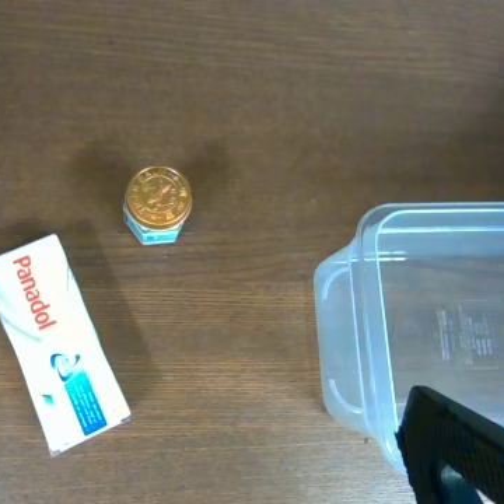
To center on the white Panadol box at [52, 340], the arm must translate left.
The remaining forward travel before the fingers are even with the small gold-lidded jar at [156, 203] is 18.5 cm.
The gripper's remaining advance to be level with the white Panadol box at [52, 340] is 14.4 cm.
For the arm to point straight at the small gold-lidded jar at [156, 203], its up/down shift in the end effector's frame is 2.1 cm down.
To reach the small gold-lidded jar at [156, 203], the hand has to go left.
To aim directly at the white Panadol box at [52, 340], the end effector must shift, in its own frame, down.
